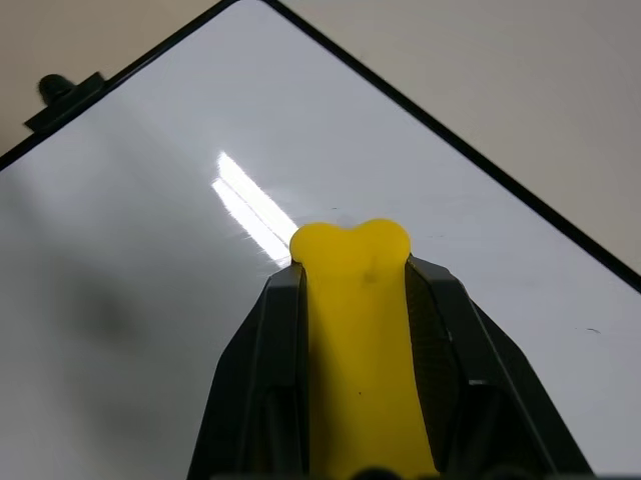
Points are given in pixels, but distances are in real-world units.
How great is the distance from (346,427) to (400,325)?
2.6 centimetres

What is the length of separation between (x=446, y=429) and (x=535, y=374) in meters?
0.018

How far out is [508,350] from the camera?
0.221ft

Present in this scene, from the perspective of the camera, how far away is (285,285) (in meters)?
0.084

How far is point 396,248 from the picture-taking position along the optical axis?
0.334 feet

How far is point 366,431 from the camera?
0.087 meters

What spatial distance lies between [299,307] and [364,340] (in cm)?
2.4

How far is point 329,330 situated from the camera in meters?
0.095

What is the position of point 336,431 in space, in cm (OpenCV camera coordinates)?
(0.5, 4.3, 8.7)

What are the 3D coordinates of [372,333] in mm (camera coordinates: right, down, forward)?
(14, 23, 95)

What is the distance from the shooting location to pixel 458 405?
6.4 centimetres

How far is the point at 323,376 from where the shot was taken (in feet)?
0.299

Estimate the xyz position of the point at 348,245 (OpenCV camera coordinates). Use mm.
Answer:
(8, 2, 102)

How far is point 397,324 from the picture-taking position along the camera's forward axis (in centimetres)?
9.6

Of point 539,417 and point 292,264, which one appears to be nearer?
point 539,417

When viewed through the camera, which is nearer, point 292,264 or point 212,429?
point 212,429

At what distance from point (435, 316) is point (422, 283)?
0.48 inches

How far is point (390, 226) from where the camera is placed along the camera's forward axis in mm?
104

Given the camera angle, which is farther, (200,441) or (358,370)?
(358,370)

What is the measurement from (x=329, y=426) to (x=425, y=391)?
0.076ft
